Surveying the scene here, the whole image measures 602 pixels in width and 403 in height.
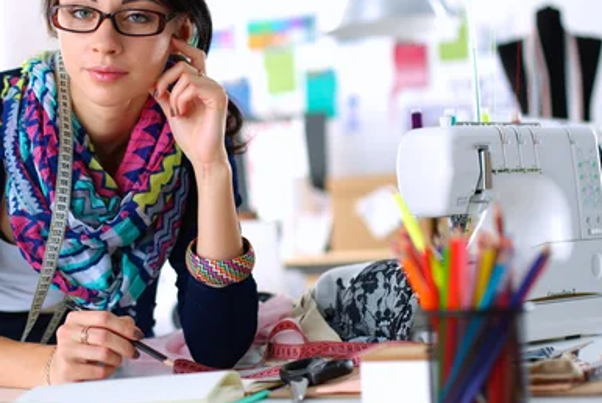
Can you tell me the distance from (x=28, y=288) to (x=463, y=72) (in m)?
3.36

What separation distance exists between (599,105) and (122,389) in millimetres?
3776

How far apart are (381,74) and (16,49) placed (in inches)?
67.9

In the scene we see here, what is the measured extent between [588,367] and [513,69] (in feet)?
9.70

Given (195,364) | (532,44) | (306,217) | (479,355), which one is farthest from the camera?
(306,217)

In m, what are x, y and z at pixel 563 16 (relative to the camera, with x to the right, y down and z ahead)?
(1.07, -0.75, 4.62)

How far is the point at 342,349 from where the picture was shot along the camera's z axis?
147cm

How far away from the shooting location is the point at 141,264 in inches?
66.5

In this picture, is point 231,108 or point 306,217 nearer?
point 231,108

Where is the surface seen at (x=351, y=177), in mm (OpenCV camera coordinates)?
(216, -103, 4798)

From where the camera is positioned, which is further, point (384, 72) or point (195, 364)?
point (384, 72)

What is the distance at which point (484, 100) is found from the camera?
180 inches

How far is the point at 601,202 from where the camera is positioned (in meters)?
1.70

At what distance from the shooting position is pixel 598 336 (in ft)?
5.41

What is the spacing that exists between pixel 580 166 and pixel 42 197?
0.79 meters

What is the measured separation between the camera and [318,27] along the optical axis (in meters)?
4.95

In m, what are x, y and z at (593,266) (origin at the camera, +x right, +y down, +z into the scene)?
(0.43, 0.09, 1.67)

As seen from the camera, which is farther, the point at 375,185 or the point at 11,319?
the point at 375,185

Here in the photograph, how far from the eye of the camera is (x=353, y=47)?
4931mm

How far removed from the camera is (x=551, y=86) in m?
4.04

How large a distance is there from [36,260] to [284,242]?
3.23m

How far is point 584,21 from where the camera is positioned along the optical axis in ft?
15.2

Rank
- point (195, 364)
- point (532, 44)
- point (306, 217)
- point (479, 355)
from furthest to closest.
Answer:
point (306, 217) > point (532, 44) > point (195, 364) > point (479, 355)
